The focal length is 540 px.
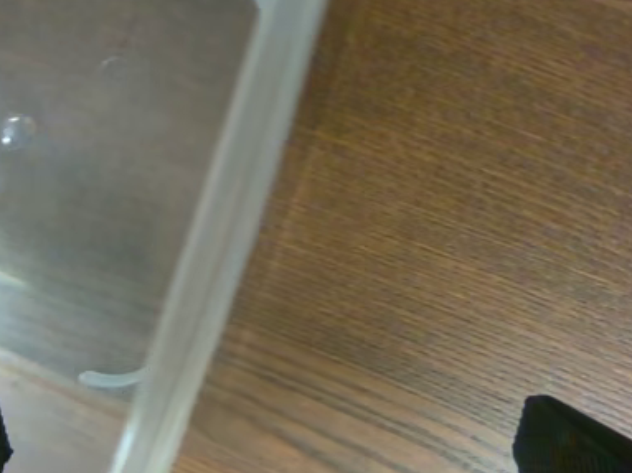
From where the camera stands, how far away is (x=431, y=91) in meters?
0.162

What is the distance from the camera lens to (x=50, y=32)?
166 mm

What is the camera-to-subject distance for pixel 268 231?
0.559 feet

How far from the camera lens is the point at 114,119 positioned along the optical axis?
16.8 cm

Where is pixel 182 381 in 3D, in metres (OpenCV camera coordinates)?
(-0.046, 0.049, 0.179)

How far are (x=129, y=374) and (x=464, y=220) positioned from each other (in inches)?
4.78

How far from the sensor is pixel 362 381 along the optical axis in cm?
17.5

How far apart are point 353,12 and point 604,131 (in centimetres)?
8.0

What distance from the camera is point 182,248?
0.567ft

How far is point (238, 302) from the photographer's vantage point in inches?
6.85

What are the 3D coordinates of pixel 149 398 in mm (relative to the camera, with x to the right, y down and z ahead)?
(-58, 56, 180)

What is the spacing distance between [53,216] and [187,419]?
3.28 inches

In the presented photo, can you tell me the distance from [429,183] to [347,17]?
5.6cm

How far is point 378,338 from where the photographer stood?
6.80 inches

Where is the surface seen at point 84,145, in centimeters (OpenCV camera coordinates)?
(-7.7, -3.0, 17.0)

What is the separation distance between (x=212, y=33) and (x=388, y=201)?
0.249 feet

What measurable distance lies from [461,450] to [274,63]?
135 millimetres

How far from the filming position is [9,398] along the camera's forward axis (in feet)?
0.604
